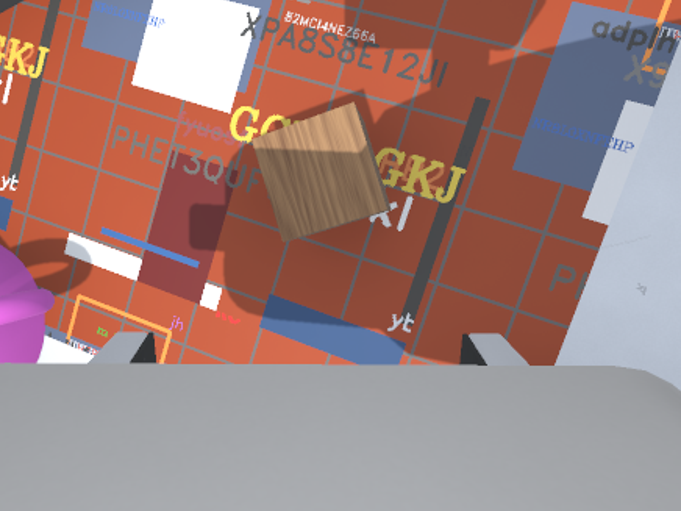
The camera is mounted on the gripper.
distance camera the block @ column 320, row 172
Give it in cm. 16.7 centimetres.
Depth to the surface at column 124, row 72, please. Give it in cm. 21.1 centimetres.
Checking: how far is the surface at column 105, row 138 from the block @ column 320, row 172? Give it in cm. 11.3 centimetres.
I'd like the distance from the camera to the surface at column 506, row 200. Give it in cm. 19.5 centimetres.
